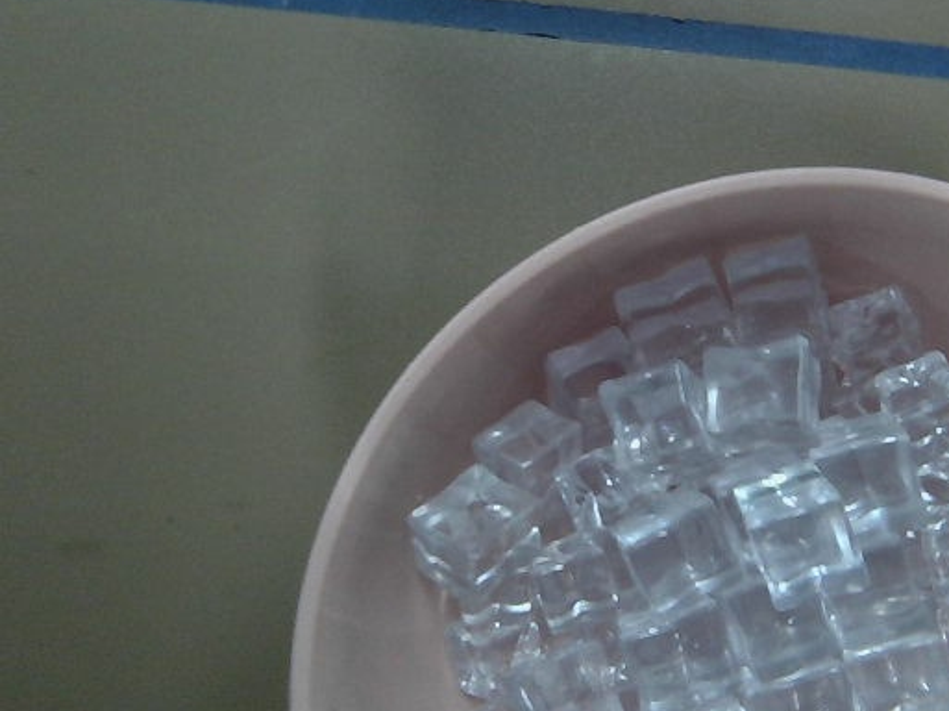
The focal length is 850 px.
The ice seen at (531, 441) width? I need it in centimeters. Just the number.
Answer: 2.1
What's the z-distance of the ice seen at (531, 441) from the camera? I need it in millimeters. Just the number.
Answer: 217
